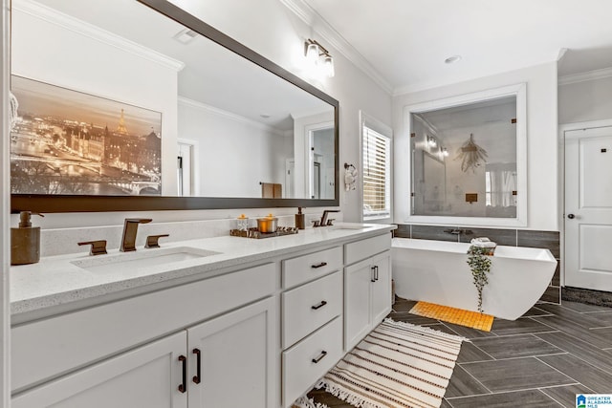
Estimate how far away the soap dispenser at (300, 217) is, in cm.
234.6
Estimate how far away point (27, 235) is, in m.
1.008
